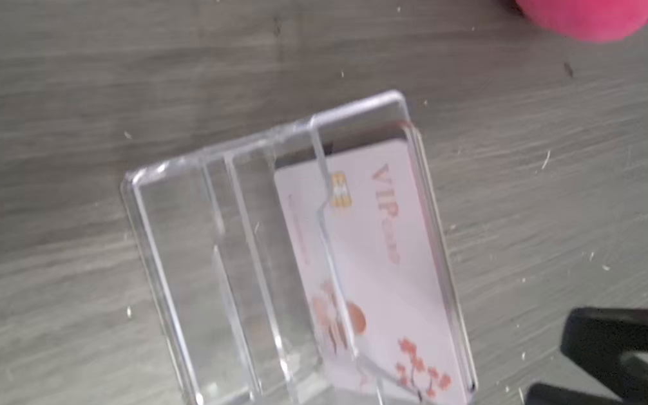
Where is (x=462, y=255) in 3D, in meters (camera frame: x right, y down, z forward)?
(0.073, 0.027, 0.259)

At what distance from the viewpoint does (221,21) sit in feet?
0.587

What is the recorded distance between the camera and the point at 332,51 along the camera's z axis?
8.32 inches

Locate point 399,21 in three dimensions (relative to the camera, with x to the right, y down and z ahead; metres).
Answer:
(0.036, -0.088, 0.236)

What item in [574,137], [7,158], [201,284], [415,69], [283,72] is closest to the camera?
[7,158]

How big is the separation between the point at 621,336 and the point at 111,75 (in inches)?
6.94

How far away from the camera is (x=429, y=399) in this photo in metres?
0.155

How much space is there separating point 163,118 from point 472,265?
18.6cm

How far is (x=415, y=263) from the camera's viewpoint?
14.5 centimetres

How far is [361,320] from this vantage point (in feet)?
0.534

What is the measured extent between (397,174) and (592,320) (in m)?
0.063

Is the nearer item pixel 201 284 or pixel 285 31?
pixel 201 284

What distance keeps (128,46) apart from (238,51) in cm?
4.7

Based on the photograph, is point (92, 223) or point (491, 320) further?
point (491, 320)

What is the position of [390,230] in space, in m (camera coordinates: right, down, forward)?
(0.020, 0.008, 0.146)

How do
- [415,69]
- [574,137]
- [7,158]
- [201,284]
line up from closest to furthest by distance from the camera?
[7,158]
[201,284]
[415,69]
[574,137]

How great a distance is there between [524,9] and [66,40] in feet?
0.816

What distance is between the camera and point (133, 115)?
0.157 m

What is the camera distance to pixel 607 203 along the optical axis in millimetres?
340

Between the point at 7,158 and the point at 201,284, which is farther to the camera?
the point at 201,284

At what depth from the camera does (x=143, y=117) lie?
159 mm

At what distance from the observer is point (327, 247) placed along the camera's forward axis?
0.162m

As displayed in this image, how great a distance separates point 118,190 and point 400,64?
0.155 metres
